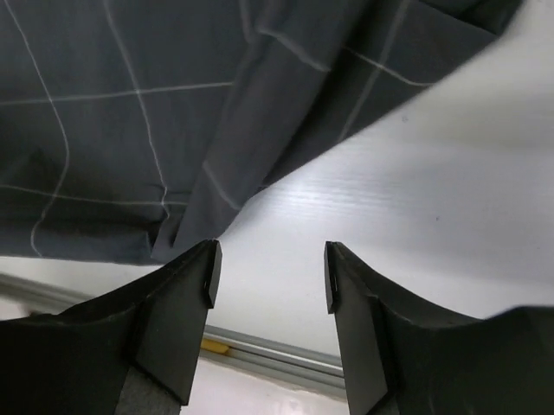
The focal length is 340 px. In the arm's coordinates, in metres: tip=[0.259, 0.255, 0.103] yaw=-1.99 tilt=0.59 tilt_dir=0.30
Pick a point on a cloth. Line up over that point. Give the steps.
Cloth: pixel (151, 114)
Where the gripper would land: (328, 184)
Offset right in the image ≈ -0.130 m
Offset up in the image ≈ 0.036 m
Image right, in the arm's axes = (cos(yaw), sin(yaw)) = (cos(-1.99), sin(-1.99)) = (-0.407, -0.913)
Image up, in the arm's axes = (-sin(yaw), cos(yaw)) = (0.913, -0.407)
Move = offset right × image right + offset up × image up = -0.130 × (-0.407, -0.913) + 0.036 × (0.913, -0.407) = (0.086, 0.104) m
Goal = tip + move = (0.259, 0.255) + (0.086, 0.104) = (0.345, 0.359) m
Distance to move = √(0.086² + 0.104²) = 0.135 m
Already lined up (within 0.02 m)? 0.135 ≥ 0.02, so no
